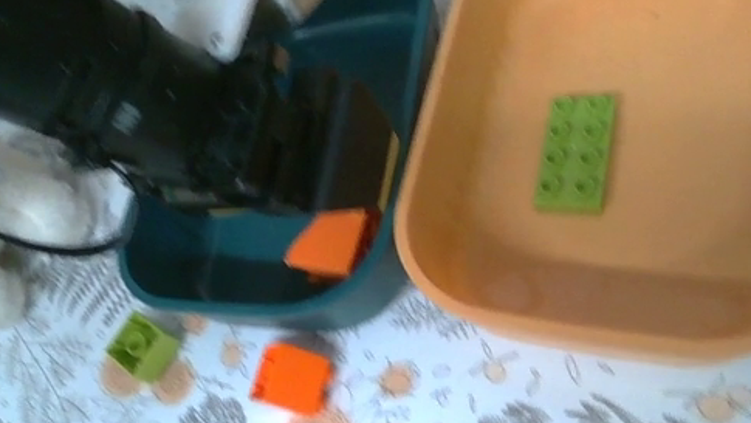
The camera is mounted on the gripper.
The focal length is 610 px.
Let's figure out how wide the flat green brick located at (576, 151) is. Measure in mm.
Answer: Measured across, the flat green brick located at (576, 151) comes to 33 millimeters.
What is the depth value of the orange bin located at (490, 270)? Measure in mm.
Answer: Measured from the camera, the orange bin located at (490, 270) is 307 millimeters away.
